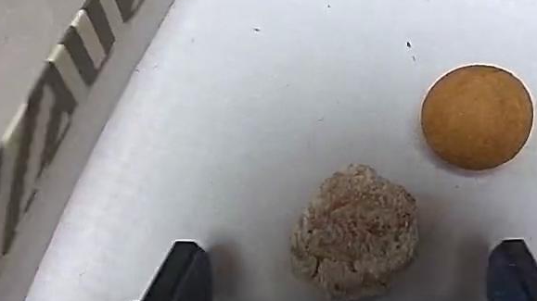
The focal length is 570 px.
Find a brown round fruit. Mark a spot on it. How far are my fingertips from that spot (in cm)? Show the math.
Where the fingertips would meet: pixel (347, 252), depth ~ 13.1 cm
Brown round fruit: pixel (476, 108), depth ~ 12.9 cm
Ahead = object depth - fingertip depth = 12.9 - 13.1 = -0.2 cm
Right of the fingertips ~ 2.9 cm
Down from the fingertips ~ -3.4 cm
Distance = sqrt(ahead**2 + right**2 + down**2) = sqrt((-0.2)**2 + 2.9**2 + (-3.4)**2) = 4.5 cm
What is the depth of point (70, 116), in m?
0.124
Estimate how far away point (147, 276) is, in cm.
12.5
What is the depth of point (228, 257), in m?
0.130
